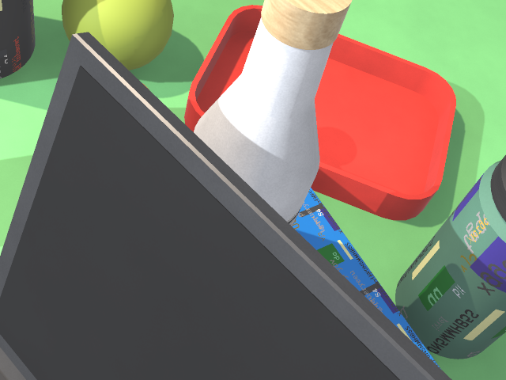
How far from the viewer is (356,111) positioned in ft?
1.772

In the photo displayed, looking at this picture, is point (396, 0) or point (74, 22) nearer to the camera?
point (74, 22)

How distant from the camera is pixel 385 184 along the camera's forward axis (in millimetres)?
503

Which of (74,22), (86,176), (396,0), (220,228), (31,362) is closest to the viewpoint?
(220,228)

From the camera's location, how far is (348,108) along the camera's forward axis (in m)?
0.540

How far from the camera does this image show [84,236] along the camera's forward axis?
29.7 cm

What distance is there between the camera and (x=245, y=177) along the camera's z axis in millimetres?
296

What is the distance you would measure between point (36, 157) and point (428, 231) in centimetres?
29.0

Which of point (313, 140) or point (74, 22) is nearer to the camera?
point (313, 140)

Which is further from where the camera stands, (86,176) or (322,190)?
(322,190)

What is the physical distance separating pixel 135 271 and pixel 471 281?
0.610 feet

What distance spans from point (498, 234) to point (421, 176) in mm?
176

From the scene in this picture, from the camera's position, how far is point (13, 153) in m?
0.455

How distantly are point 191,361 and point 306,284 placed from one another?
0.072m

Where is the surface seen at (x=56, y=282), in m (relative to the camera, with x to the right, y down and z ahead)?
(-0.090, 0.042, 0.319)

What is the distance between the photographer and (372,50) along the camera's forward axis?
0.549 m

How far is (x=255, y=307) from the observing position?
0.249 m

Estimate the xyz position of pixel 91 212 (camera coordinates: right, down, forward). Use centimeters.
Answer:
(-6.7, 0.9, 29.0)

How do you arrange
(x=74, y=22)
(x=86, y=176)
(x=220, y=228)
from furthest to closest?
(x=74, y=22), (x=86, y=176), (x=220, y=228)

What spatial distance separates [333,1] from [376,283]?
0.208m

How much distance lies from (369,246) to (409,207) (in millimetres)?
39

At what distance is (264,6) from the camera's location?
252 mm

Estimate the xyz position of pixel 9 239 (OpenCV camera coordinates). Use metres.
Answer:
(-0.117, 0.024, 0.334)
